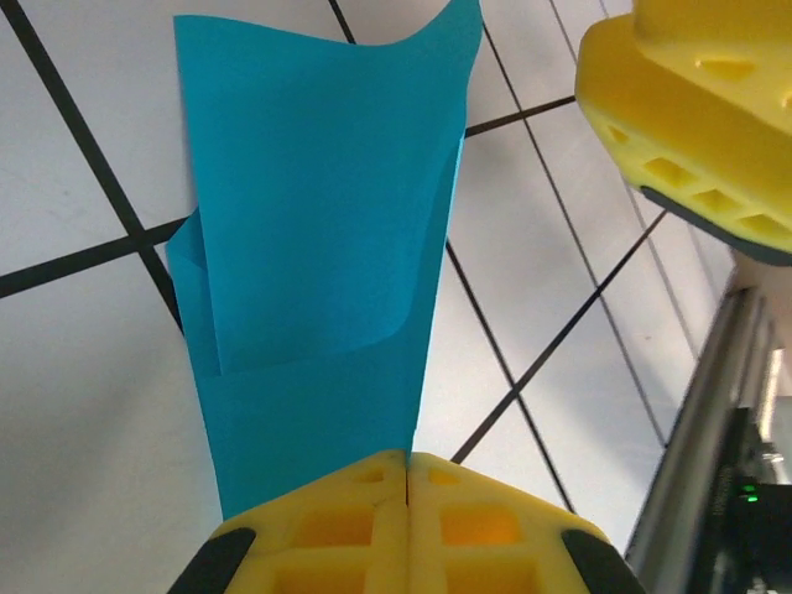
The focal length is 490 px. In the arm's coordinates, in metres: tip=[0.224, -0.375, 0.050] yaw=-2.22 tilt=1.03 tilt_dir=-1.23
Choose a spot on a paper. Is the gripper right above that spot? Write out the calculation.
Paper: pixel (326, 142)
Where the gripper would land: (299, 476)
Gap right in the picture ~ -0.001 m
Gap up in the picture ~ 0.095 m
Picture right, in the arm's axes = (cos(yaw), sin(yaw)) = (cos(-2.22), sin(-2.22)) = (-0.605, -0.797)
Picture up, in the arm's axes = (-sin(yaw), cos(yaw)) = (0.797, -0.605)
Move = gap right * picture right + gap up * picture up = -0.001 * (-0.605, -0.797) + 0.095 * (0.797, -0.605) = (0.076, -0.057) m
Target = tip + move = (0.224, -0.375) + (0.076, -0.057) = (0.300, -0.432) m
Distance to move = sqrt(0.076**2 + (-0.057)**2) = 0.095 m
Lined up (within 0.02 m)? 0.095 >= 0.02, so no
